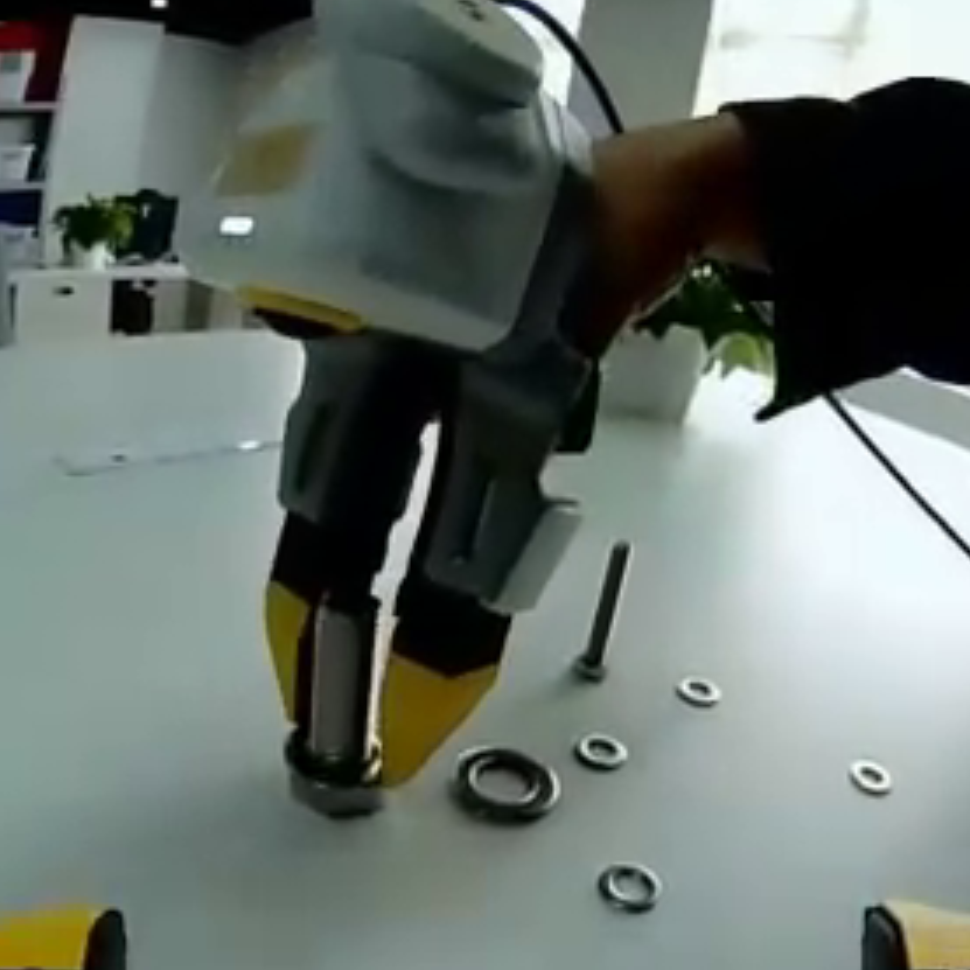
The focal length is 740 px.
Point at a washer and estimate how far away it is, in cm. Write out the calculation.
Position in the image: (495, 758)
Edges: (453, 784), (558, 784)
Span in pixels = 558 - 453 = 105 px
True span ~ 3.6 cm
Distance = focal length * true span / span in pixels = 740 * 3.6 / 105 = 25.4 cm
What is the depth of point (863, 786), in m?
0.267
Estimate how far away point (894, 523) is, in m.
0.676
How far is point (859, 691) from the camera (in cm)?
33.9
